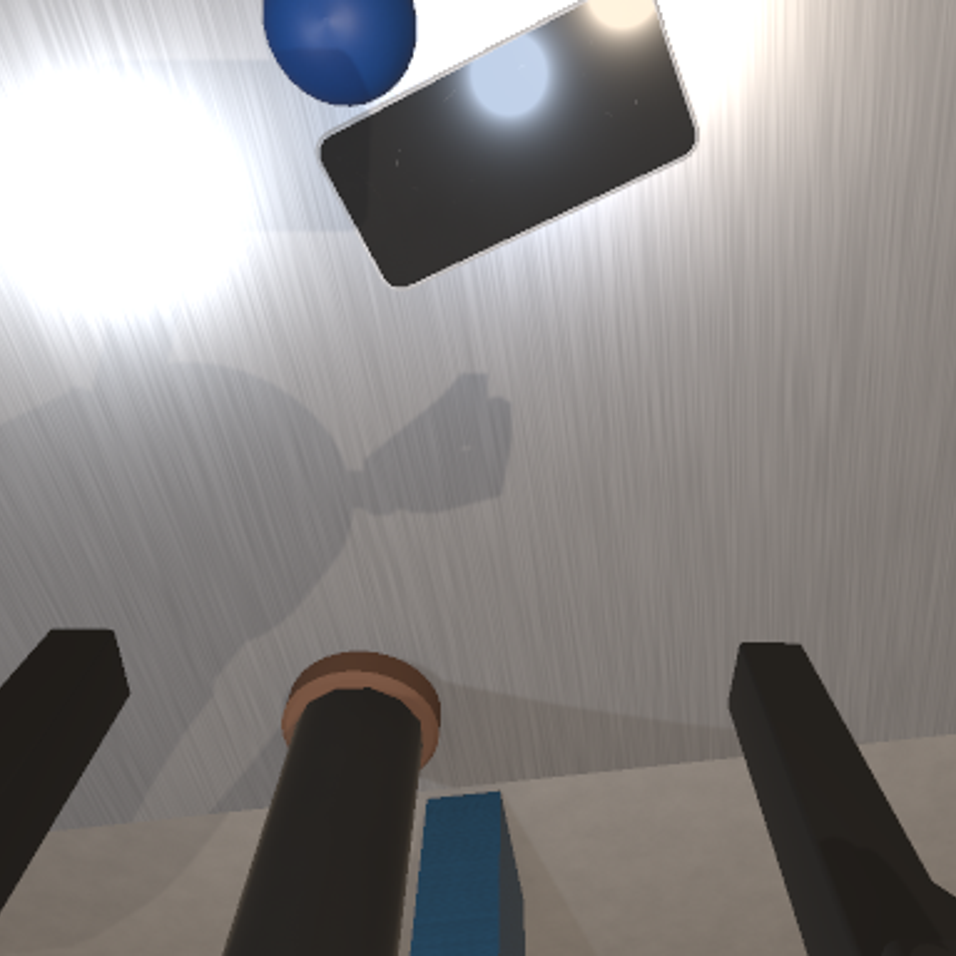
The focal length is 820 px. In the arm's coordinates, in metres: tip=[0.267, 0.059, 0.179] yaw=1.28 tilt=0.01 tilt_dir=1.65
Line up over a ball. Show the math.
Ball: pixel (342, 46)
Spot straight below the gripper: (483, 246)
Gap right in the image ≈ -0.046 m
Gap up in the image ≈ 0.075 m
Image right, in the arm's axes = (cos(yaw), sin(yaw)) = (cos(1.28), sin(1.28)) = (0.287, 0.958)
Image up, in the arm's axes = (-sin(yaw), cos(yaw)) = (-0.958, 0.287)
Move = gap right · image right + gap up · image up = -0.046 · (0.287, 0.958) + 0.075 · (-0.958, 0.287) = (-0.085, -0.023) m
New position = tip + move = (0.267, 0.059) + (-0.085, -0.023) = (0.182, 0.036) m
Distance to move = √((-0.085)² + (-0.023)²) = 0.088 m
Lined up before moving (within 0.02 m)? 0.088 ≥ 0.02, so no
